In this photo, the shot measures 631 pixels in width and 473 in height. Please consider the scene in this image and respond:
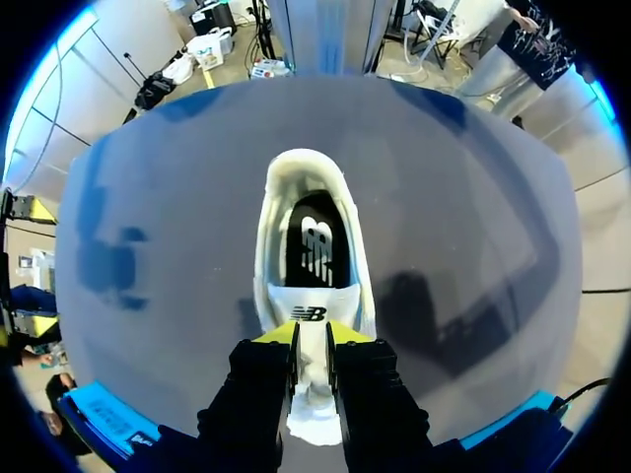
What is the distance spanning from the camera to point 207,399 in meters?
0.203

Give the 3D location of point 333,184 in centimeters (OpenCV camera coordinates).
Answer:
(1.1, -3.3, 11.7)

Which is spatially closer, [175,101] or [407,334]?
[407,334]

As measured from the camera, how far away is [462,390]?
18.9cm

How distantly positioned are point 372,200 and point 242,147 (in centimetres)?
18.0

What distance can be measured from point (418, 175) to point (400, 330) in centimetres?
18.9

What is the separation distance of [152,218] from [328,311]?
28.7 cm

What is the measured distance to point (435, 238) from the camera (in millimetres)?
220

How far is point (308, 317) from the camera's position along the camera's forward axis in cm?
11.4

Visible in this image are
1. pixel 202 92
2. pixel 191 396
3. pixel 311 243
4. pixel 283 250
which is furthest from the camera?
pixel 202 92

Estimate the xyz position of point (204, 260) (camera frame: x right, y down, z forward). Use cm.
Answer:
(-13.2, 2.3, 22.8)

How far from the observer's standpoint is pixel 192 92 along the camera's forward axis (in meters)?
1.213

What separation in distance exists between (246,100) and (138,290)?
0.337 metres

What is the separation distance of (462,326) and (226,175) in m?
0.364

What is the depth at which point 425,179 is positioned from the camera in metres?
0.230

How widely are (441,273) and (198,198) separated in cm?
31.8

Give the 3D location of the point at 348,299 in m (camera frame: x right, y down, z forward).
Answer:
(0.020, 0.033, 0.115)

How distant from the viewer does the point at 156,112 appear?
0.271m

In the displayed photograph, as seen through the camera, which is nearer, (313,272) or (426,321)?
(313,272)

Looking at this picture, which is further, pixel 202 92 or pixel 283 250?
pixel 202 92

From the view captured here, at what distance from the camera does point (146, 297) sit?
0.738 feet

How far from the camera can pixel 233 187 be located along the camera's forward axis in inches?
9.37

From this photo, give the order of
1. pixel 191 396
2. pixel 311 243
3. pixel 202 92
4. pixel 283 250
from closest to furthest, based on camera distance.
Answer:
pixel 283 250 < pixel 311 243 < pixel 191 396 < pixel 202 92
